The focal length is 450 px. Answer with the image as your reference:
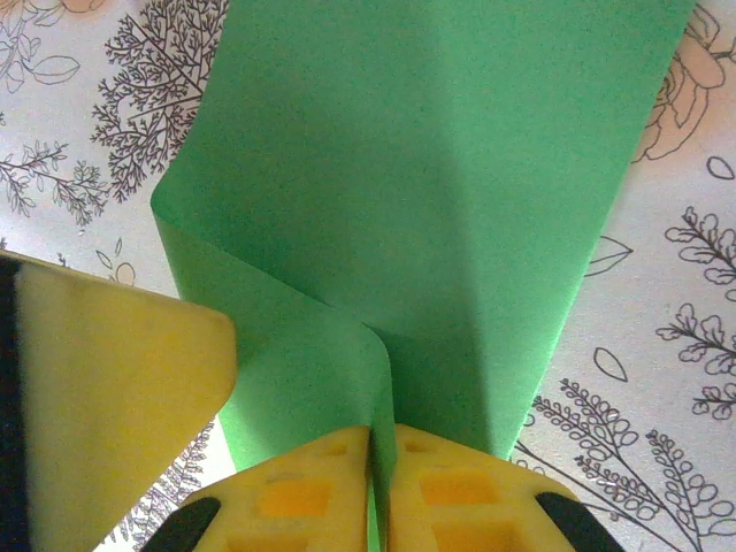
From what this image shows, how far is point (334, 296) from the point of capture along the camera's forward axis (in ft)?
0.319

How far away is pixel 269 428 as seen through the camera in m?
0.104

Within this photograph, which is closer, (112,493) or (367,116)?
(112,493)

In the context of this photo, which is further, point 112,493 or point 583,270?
point 583,270

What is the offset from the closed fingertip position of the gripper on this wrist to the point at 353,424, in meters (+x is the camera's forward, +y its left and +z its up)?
(0.002, 0.005, 0.004)

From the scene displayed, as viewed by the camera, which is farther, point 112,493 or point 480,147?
point 480,147

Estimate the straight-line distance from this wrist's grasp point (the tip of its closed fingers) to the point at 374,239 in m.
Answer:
0.043

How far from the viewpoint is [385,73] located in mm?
92

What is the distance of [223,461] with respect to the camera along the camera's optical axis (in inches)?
4.37

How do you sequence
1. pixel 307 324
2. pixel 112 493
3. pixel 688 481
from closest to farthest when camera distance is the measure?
pixel 112 493, pixel 688 481, pixel 307 324

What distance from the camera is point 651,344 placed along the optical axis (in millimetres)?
77

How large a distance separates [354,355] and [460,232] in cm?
3.3

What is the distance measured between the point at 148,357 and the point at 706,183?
0.296 feet

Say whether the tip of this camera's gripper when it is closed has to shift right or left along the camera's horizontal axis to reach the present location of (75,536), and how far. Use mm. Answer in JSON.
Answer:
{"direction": "left", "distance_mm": 35}

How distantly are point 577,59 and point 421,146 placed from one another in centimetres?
3.1

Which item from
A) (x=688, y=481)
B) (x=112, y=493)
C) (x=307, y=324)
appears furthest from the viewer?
(x=307, y=324)

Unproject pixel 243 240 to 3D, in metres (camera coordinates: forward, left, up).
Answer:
(0.107, 0.030, 0.008)

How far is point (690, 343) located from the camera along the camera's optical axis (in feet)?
0.245

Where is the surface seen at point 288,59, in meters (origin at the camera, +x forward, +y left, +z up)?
(0.101, 0.019, 0.049)

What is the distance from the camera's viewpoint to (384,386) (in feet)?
0.301

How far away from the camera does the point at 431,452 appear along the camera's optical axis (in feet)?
0.251

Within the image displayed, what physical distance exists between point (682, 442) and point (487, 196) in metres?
0.054

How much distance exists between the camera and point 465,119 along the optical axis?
86 millimetres

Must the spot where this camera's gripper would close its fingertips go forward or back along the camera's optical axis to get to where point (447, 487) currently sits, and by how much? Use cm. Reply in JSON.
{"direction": "back", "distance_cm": 2.2}

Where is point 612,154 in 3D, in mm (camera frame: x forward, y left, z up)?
(78, -42, 21)
